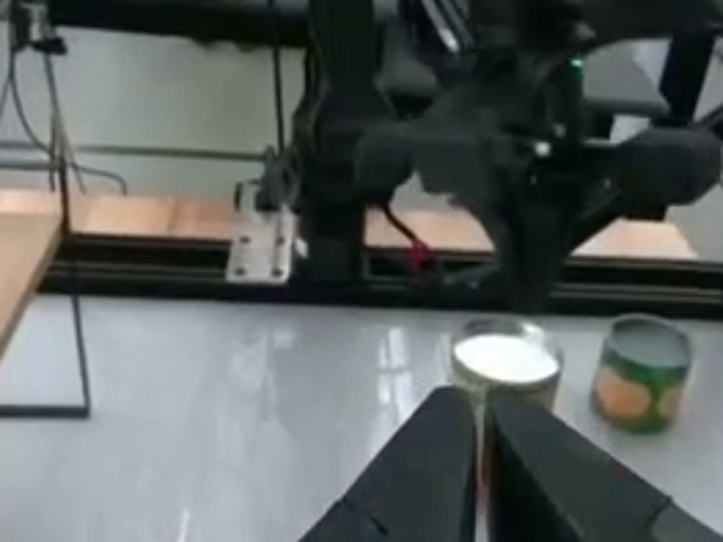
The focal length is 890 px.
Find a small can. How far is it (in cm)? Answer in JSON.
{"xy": [644, 359], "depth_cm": 60.5}
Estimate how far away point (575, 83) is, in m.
0.428
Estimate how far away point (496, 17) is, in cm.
43.3
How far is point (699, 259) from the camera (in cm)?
80.3
